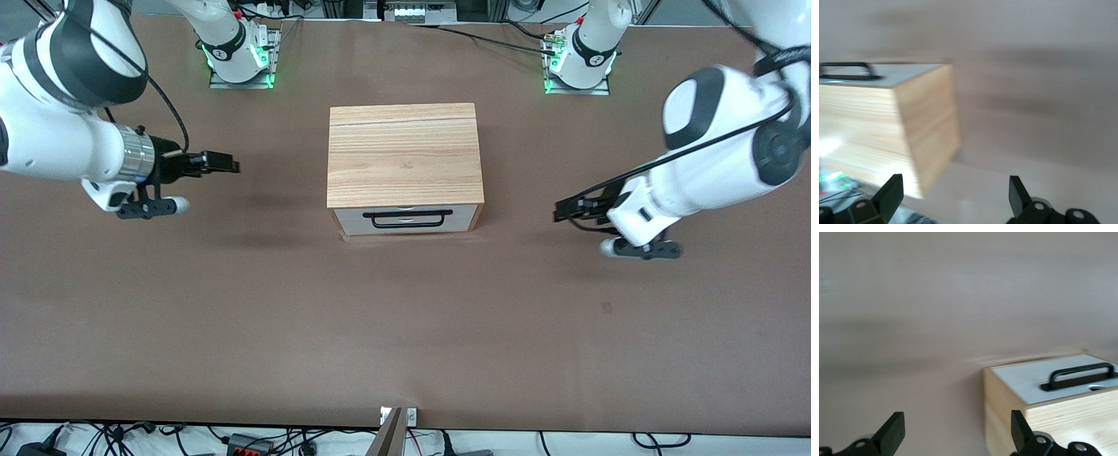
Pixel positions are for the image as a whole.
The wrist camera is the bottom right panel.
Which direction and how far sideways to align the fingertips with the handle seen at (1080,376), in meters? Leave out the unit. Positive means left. -0.253
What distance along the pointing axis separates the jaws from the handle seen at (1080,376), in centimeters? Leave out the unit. 23.0
